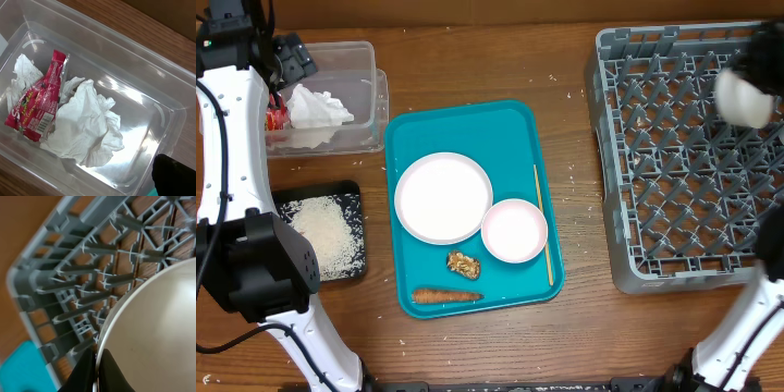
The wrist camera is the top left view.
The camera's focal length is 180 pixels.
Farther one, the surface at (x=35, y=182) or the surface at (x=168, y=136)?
the surface at (x=168, y=136)
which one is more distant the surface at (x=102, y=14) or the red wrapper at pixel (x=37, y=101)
the surface at (x=102, y=14)
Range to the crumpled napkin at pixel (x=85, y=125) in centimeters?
~26.6 cm
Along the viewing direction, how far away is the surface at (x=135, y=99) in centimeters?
~31.6 cm
